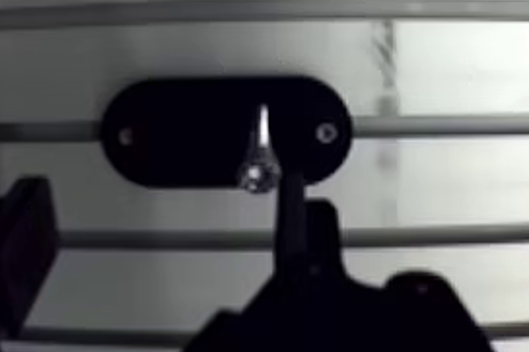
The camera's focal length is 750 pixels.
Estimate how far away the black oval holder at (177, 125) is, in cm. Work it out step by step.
Actual span: about 10.3 cm
Opposite edges: (102, 132), (351, 132)
Span in the image = 351 - 102 = 249 px
Depth = focal length * actual span / span in the image = 750 * 10.3 / 249 = 31.0 cm
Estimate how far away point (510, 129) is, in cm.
32.0
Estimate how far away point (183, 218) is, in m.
0.322
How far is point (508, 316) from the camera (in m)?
0.334
